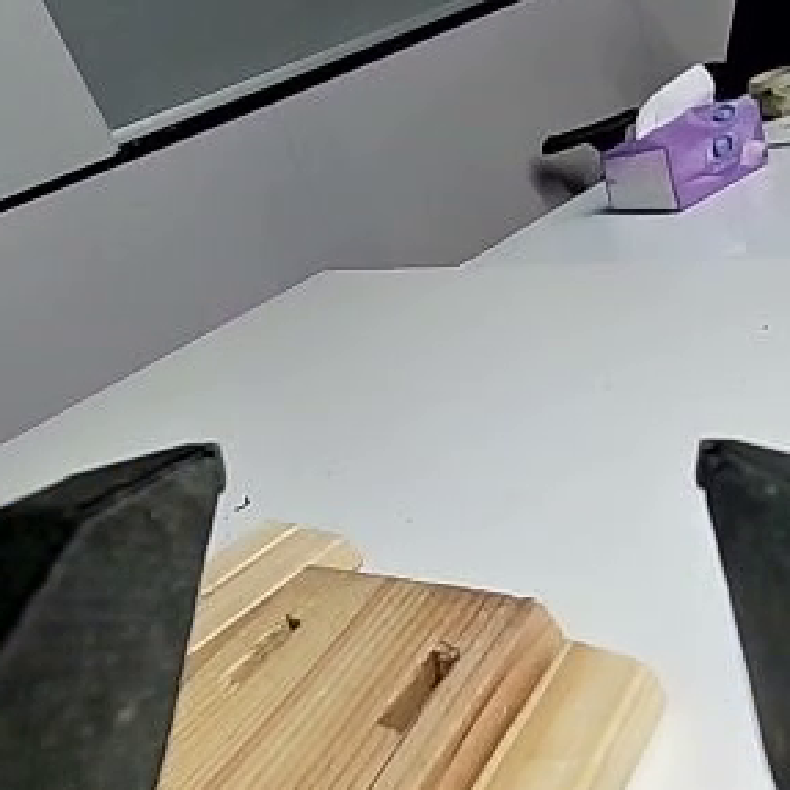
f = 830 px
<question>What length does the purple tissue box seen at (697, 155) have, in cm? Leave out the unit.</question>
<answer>14.6</answer>
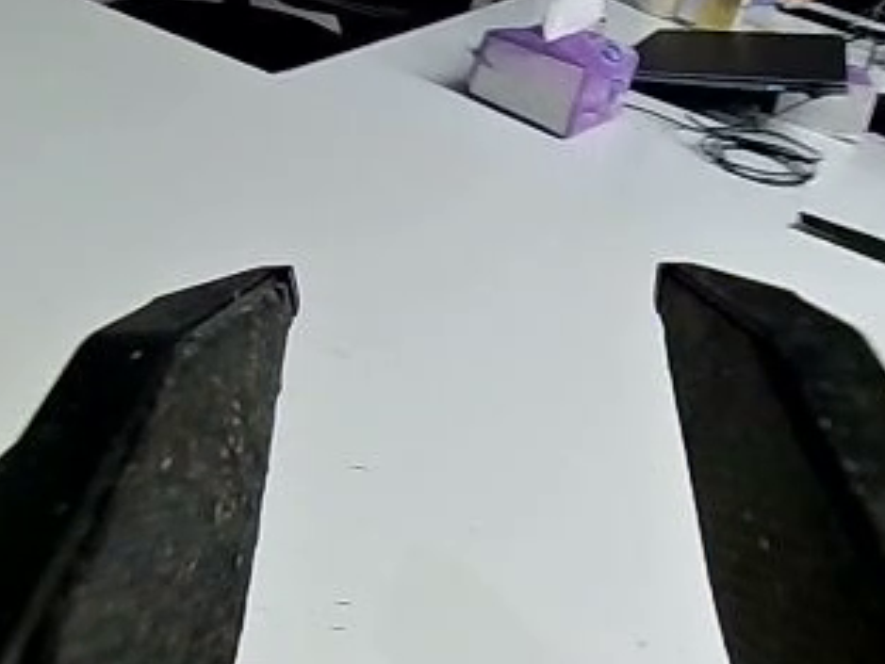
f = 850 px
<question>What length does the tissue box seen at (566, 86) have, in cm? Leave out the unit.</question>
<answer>12.2</answer>
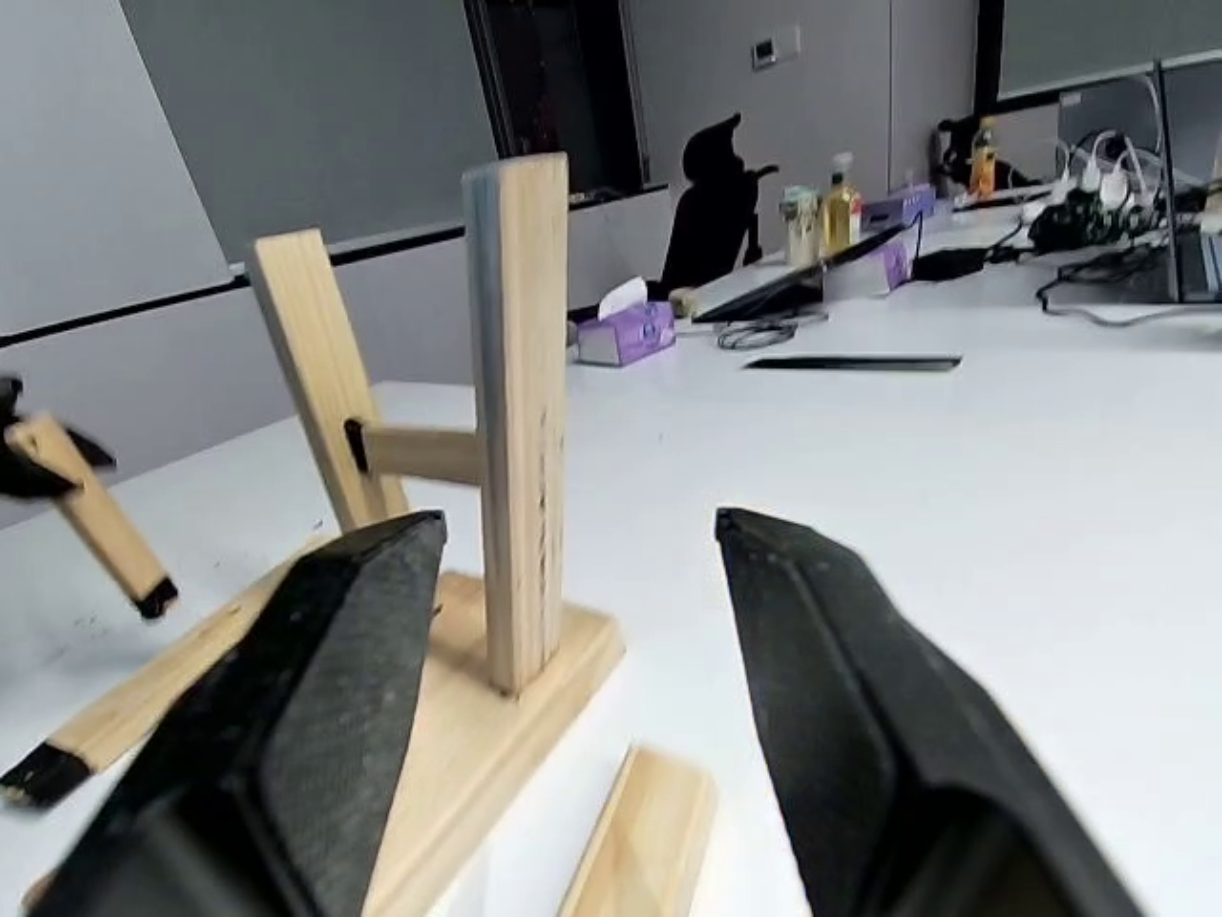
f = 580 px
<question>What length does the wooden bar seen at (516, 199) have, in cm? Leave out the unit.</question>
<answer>21.1</answer>
